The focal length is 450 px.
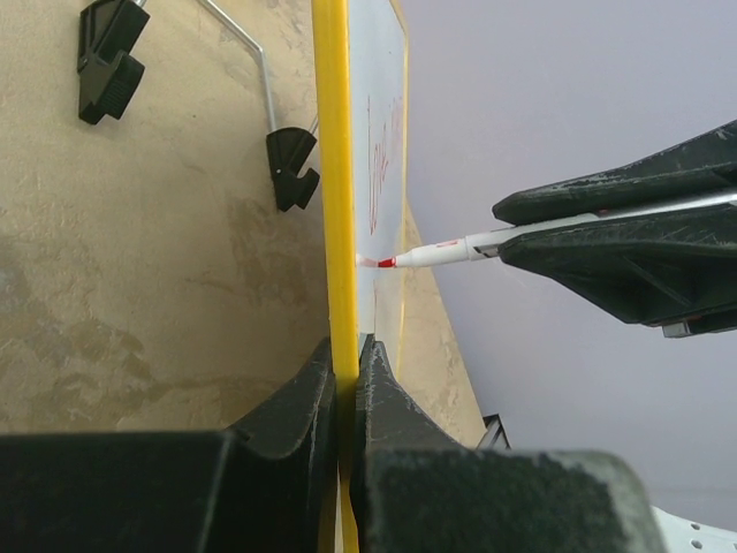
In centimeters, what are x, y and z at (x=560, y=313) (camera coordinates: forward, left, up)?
(61.4, -25.3, -4.6)

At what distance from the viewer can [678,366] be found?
560 mm

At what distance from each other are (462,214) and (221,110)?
409 mm

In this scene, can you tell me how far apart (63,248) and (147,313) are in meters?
0.046

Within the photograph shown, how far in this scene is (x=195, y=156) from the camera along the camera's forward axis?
289 millimetres

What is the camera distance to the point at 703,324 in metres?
0.179

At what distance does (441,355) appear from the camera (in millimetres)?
564

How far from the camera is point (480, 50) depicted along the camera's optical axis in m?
0.635

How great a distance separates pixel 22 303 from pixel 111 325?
0.116 feet

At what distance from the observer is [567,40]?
0.589 metres

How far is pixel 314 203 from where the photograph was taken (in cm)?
40.8

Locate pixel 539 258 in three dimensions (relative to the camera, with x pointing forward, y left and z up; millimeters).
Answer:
(152, -55, 7)

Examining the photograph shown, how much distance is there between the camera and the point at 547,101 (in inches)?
23.74

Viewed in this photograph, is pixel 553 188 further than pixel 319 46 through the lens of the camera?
Yes

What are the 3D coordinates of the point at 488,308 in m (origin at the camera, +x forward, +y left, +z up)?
(0.653, -0.164, -0.041)

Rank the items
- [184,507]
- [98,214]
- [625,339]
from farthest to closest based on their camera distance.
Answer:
[625,339]
[98,214]
[184,507]

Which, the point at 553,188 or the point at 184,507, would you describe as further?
the point at 553,188

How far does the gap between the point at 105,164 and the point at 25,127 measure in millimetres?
35

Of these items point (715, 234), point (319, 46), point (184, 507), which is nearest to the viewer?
point (184, 507)

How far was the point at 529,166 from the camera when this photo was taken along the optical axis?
61.7cm

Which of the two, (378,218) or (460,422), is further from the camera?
(460,422)

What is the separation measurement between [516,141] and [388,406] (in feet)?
1.998

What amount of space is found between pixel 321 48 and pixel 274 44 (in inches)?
16.68
